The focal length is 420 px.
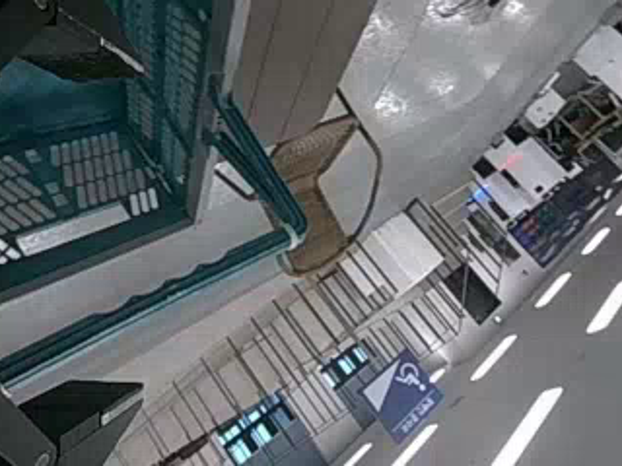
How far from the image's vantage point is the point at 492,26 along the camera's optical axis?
9.186 ft

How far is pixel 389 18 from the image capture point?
2.045 metres

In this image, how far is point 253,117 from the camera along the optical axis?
62.5 centimetres

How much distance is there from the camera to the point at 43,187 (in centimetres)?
40.6

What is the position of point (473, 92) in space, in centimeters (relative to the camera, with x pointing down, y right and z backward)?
(-126.6, 145.5, -367.1)

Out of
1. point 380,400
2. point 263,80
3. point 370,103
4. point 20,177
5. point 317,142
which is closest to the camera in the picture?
point 20,177

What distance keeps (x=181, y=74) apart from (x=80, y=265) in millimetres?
183

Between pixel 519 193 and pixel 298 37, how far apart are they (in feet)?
20.885

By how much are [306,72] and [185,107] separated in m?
0.313

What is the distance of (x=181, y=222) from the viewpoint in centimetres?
42.4

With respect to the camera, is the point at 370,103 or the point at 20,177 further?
the point at 370,103

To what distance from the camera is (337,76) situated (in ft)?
2.196

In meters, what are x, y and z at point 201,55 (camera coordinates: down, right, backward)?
(-0.123, -0.075, -0.298)

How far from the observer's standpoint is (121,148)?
0.454 m

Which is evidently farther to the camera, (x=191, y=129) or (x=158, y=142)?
(x=158, y=142)

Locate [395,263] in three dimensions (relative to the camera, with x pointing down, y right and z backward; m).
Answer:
(0.365, 1.027, -5.032)

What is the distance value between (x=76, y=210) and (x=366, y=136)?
142.3 cm

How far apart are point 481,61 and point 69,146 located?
11.176 ft

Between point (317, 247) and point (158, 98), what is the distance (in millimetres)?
1475

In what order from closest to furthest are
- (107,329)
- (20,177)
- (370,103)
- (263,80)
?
(107,329) < (20,177) < (263,80) < (370,103)

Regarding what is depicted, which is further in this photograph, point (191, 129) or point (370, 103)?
point (370, 103)

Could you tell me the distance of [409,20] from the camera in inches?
84.74

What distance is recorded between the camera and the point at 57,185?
411mm
